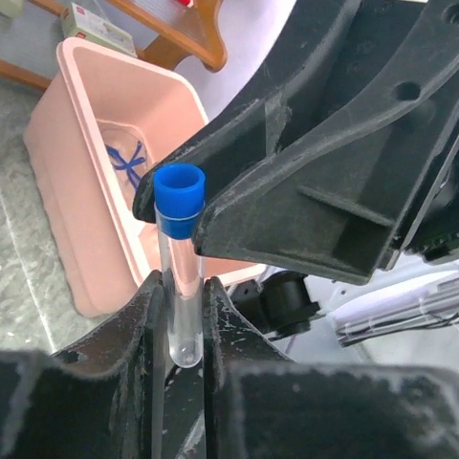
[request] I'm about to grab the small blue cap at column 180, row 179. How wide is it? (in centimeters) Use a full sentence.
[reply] For the small blue cap at column 180, row 179, the width is 1.2 centimeters.
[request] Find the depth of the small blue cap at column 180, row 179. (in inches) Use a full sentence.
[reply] The estimated depth of the small blue cap at column 180, row 179 from the camera is 4.3 inches.
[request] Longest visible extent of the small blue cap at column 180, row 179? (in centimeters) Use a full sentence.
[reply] The longest measurement of the small blue cap at column 180, row 179 is around 2.0 centimeters.
